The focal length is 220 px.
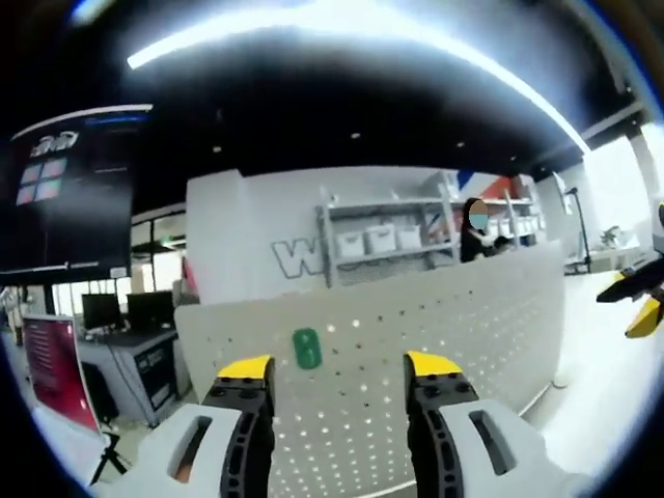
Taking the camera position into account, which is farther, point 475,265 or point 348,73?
point 348,73

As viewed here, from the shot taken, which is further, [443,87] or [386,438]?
[443,87]

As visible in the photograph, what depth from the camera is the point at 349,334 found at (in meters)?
0.209

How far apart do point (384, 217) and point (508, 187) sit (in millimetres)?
3265

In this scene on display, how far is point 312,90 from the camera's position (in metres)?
1.655

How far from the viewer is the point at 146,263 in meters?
2.695

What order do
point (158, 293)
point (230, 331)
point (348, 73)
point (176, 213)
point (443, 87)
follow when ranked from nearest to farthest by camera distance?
1. point (230, 331)
2. point (348, 73)
3. point (443, 87)
4. point (158, 293)
5. point (176, 213)

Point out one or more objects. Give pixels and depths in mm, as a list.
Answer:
- perforated white pegboard [457,322]: 231 mm

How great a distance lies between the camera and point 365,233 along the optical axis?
2210mm

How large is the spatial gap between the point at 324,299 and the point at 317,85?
2.132 m

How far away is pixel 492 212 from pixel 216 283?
427.8 cm

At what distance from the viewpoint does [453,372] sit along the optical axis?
0.077 m

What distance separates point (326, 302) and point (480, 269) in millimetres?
205

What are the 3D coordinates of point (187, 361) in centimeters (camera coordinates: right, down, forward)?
(-15.9, 11.6, 17.7)

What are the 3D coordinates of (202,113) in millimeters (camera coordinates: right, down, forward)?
(-1303, -1379, 1546)

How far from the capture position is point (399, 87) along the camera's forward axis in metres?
1.683

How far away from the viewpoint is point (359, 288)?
0.215 meters

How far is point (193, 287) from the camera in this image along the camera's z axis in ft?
6.906
